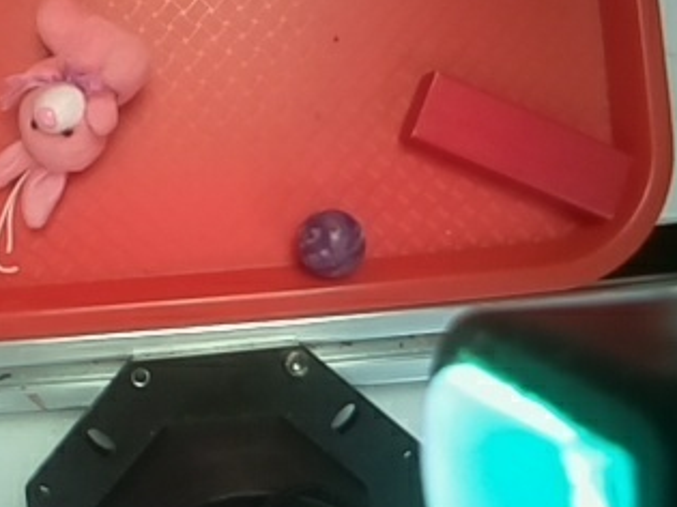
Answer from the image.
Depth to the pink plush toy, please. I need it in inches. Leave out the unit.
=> 9.2
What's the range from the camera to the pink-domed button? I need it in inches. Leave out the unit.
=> Not in the image
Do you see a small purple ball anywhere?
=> Yes
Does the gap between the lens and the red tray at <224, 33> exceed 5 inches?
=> Yes
